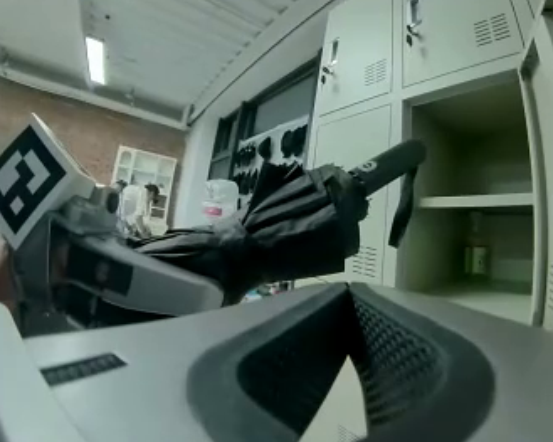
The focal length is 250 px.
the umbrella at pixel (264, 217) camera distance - 19 centimetres
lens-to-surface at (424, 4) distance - 38 centimetres
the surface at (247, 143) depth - 309 centimetres
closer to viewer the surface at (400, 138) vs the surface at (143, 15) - the surface at (400, 138)
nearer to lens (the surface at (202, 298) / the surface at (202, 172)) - the surface at (202, 298)
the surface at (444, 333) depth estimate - 6 centimetres
